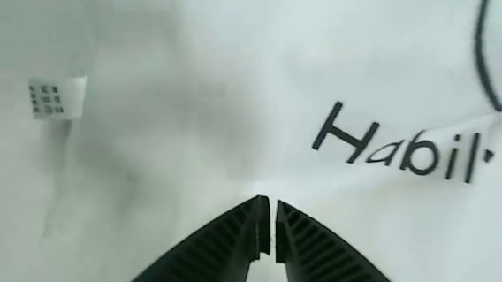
lens-to-small care label distance:
16.3cm
the small care label physical width:
2.1cm
